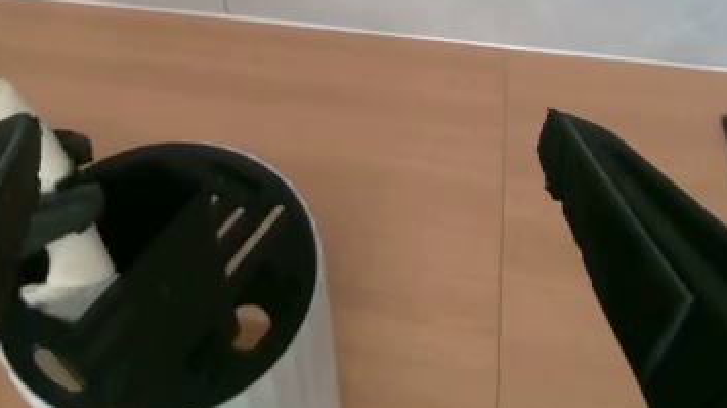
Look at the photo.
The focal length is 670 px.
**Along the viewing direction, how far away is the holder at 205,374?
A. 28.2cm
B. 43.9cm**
A

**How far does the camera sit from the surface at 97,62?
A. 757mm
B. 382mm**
A

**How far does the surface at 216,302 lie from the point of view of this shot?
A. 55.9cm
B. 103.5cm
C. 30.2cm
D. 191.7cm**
C

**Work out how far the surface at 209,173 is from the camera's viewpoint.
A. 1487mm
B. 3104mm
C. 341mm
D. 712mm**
C

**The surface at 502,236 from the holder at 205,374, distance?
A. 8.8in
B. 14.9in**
B

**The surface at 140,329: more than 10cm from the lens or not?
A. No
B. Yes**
B

